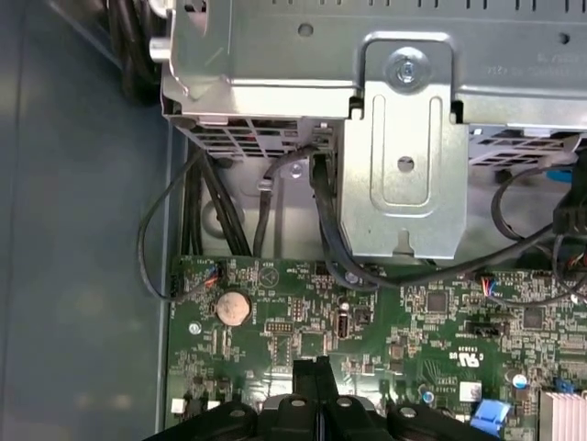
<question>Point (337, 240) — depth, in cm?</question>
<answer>15.2 centimetres</answer>
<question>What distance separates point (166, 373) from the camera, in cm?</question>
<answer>22.3 centimetres</answer>
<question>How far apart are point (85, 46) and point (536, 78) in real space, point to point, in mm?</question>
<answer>170 millimetres</answer>
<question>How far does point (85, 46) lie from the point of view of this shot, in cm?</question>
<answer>13.1 centimetres</answer>
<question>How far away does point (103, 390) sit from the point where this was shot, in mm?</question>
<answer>151 millimetres</answer>
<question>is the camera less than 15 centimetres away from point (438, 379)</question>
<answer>Nope</answer>
